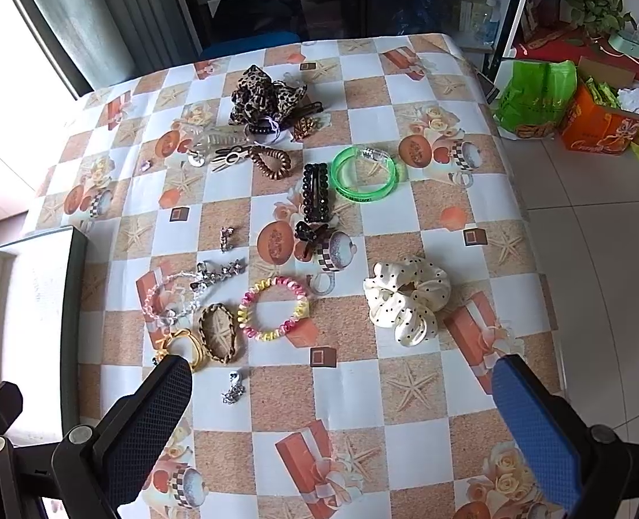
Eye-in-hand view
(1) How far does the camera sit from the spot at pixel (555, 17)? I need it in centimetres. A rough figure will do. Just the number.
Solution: 89
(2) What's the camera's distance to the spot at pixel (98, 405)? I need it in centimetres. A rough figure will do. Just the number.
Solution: 33
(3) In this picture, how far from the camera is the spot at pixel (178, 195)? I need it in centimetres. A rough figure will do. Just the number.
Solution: 43
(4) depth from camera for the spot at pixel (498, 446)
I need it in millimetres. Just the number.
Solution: 280
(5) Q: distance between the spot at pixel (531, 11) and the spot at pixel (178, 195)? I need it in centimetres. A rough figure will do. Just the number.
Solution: 127
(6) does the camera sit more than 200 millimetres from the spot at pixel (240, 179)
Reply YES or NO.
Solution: YES.
